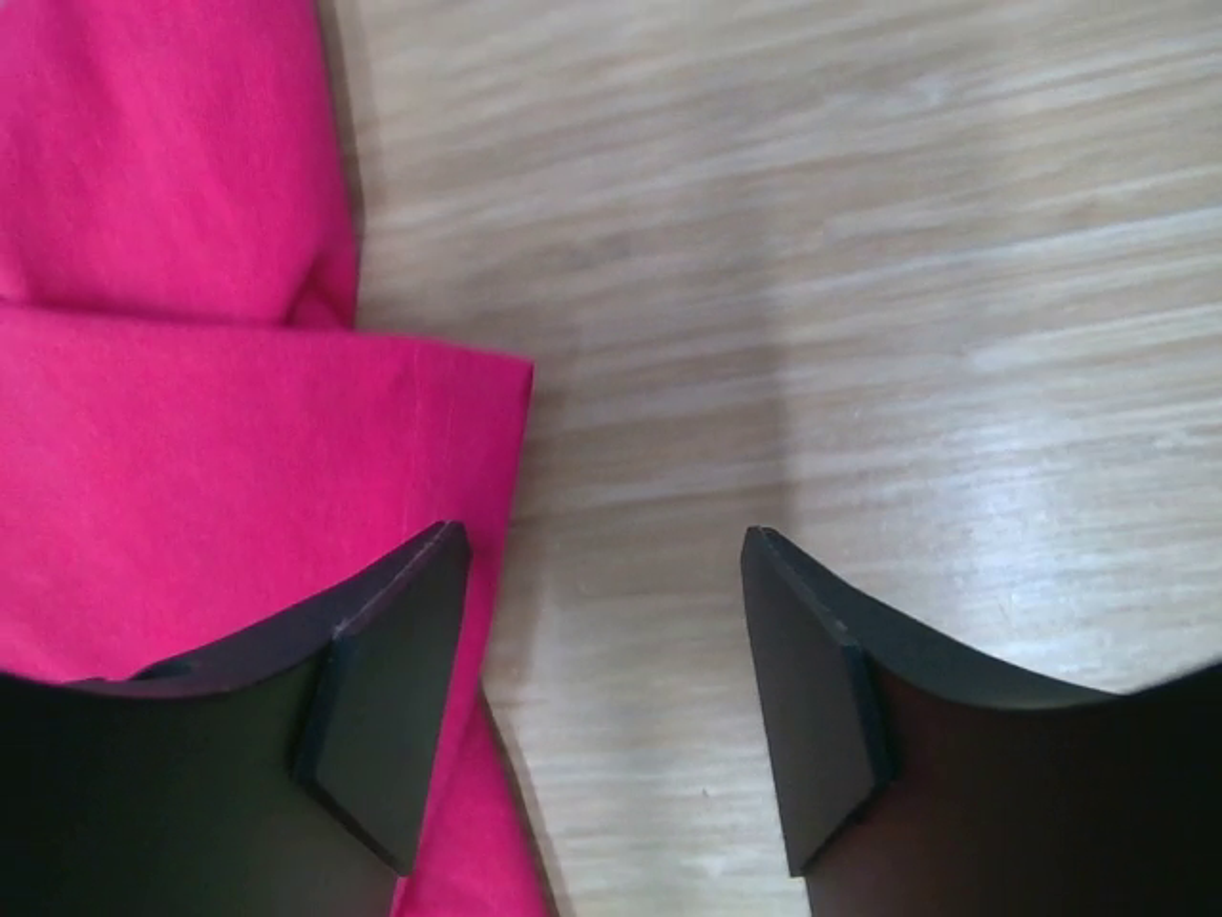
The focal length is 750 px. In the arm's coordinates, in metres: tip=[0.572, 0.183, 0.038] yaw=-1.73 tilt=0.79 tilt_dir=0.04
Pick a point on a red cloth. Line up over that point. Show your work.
Red cloth: pixel (210, 463)
Spot straight below the gripper: (613, 534)
Gap right in the image ≈ -0.084 m
Gap up in the image ≈ 0.015 m
Image right, in the arm's axes = (cos(yaw), sin(yaw)) = (cos(-1.73), sin(-1.73)) = (-0.159, -0.987)
Image up, in the arm's axes = (-sin(yaw), cos(yaw)) = (0.987, -0.159)
Move = gap right · image right + gap up · image up = -0.084 · (-0.159, -0.987) + 0.015 · (0.987, -0.159) = (0.028, 0.081) m
Goal = tip + move = (0.572, 0.183) + (0.028, 0.081) = (0.600, 0.264) m
Length of the move = √(0.028² + 0.081²) = 0.086 m
Lined up before moving (within 0.02 m)? 0.086 ≥ 0.02, so no
